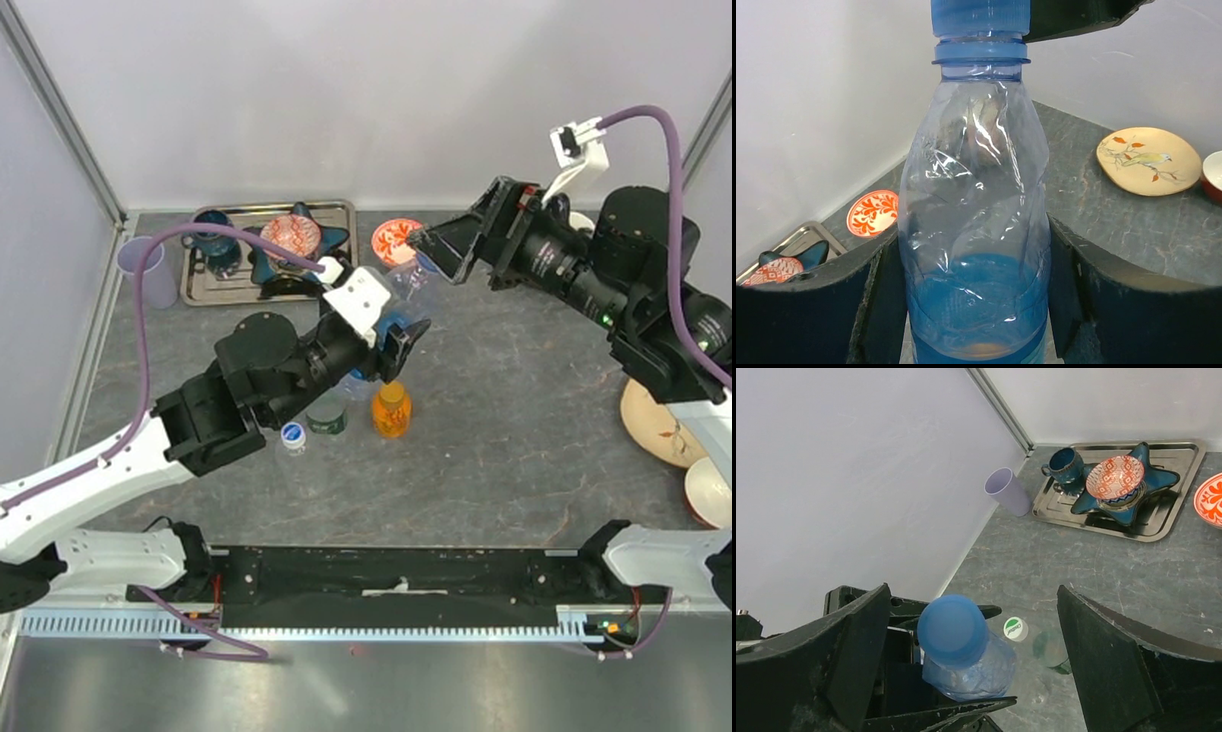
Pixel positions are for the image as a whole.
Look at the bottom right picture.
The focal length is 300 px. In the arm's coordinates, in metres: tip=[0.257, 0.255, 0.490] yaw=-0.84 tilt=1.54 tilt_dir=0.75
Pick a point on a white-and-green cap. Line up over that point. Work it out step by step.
White-and-green cap: at (1015, 628)
Where the gripper would land: (1158, 718)
Error right in the image ≈ -0.108 m
Error up in the image ≈ 0.095 m
Image right, in the arm's axes = (cos(yaw), sin(yaw)) = (cos(-0.84), sin(-0.84)) = (0.667, -0.745)
Image up, in the arm's axes = (-sin(yaw), cos(yaw)) = (0.745, 0.667)
Move = error right × image right + error up × image up = -0.108 × (0.667, -0.745) + 0.095 × (0.745, 0.667) = (-0.001, 0.144) m
Target = tip + move = (0.257, 0.255) + (-0.001, 0.144) = (0.256, 0.399) m
Length of the move = √((-0.001)² + 0.144²) = 0.144 m
Lined up before moving (within 0.02 m)? 0.144 ≥ 0.02, so no
